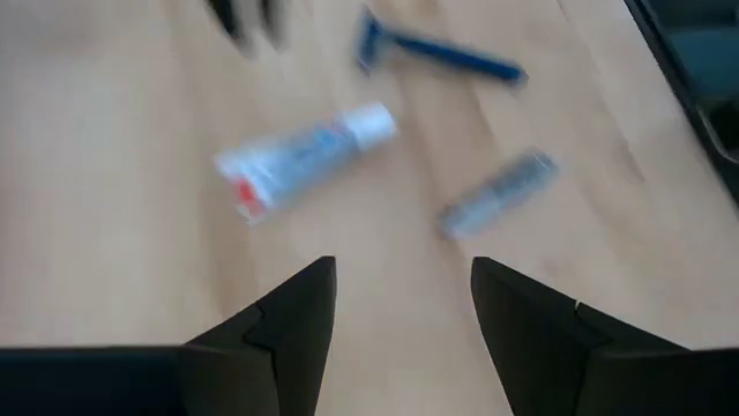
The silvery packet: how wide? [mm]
23

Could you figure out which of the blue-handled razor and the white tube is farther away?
blue-handled razor

